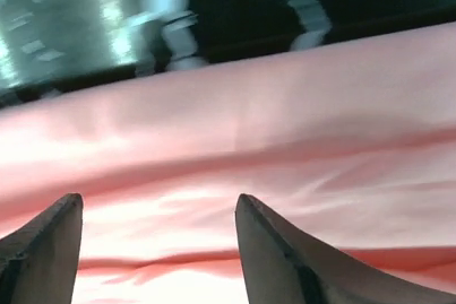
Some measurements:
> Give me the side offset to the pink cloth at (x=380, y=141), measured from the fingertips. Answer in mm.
76 right
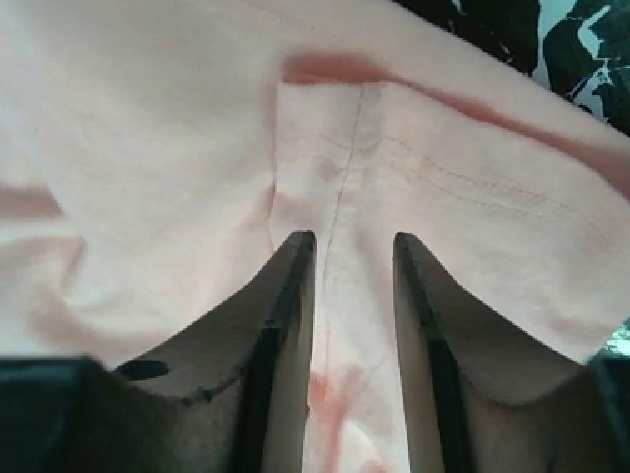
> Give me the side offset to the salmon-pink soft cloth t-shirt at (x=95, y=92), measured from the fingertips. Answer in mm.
67 left
